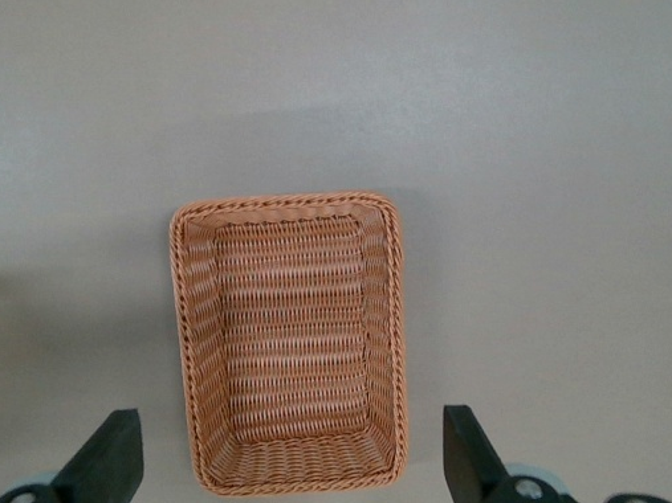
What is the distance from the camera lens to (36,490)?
0.354ft

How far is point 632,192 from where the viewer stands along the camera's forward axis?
23.75 inches

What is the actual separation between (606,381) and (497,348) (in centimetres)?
14.5

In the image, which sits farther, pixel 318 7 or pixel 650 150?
pixel 650 150

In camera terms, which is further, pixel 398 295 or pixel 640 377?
pixel 640 377

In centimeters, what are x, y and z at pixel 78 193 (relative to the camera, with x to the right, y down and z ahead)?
(-30.0, -6.7, 58.7)

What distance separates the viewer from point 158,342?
62.1 cm

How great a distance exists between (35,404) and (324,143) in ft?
1.569

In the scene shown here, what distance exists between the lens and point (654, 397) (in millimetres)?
650

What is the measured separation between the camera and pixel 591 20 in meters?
0.567

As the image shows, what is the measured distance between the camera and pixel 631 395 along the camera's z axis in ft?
2.128

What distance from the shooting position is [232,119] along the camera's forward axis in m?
0.577

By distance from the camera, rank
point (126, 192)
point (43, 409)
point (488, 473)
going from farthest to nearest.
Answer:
1. point (43, 409)
2. point (126, 192)
3. point (488, 473)

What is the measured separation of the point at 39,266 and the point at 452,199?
0.496m

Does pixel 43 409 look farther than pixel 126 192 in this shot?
Yes

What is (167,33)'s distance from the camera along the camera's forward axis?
0.558 meters

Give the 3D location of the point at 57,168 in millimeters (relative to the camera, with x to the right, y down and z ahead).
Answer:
(-323, -96, 581)

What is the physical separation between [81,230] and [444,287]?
1.427ft

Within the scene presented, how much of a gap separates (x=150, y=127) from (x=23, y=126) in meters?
0.147

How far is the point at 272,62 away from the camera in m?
0.567

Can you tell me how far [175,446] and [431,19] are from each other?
1.955ft

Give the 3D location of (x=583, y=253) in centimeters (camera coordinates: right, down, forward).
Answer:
(29.5, 0.2, 61.5)

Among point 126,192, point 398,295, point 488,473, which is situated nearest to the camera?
point 488,473
